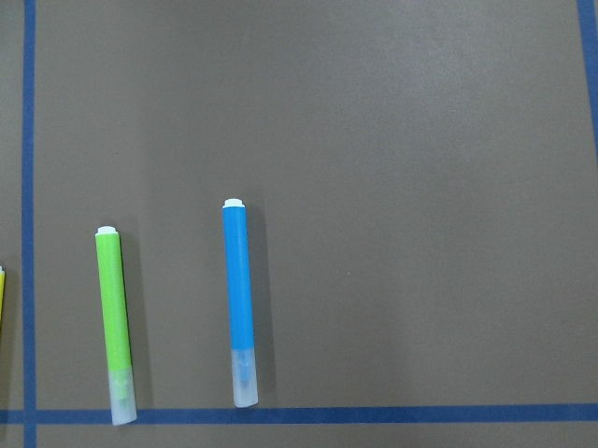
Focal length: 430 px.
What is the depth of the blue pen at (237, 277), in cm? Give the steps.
Actual span ≈ 13.4 cm
Opposite edges: (233, 198), (246, 406)
Apparent span = √((246 - 233)² + (406 - 198)²) = 208 px
Distance = focal length × actual span / apparent span = 430 × 13.4 / 208 = 27.7 cm
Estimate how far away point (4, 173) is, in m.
0.33
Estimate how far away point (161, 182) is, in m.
0.31
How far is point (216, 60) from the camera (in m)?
0.31
